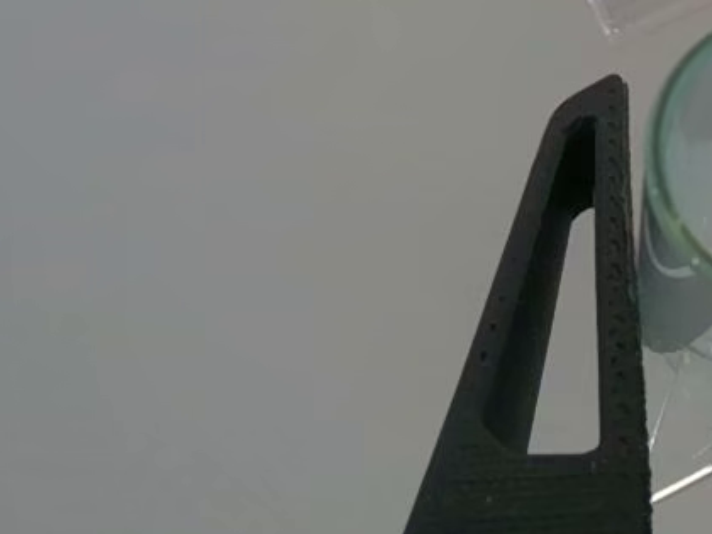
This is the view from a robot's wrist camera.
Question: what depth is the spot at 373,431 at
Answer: 0.456 meters.

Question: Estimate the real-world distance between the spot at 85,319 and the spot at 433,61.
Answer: 0.181 meters.

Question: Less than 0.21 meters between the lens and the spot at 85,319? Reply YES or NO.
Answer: NO.

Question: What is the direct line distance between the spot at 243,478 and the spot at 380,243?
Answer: 0.109 meters.

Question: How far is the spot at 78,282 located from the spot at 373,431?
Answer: 0.143 meters.

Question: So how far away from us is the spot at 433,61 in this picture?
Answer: 0.457 meters.

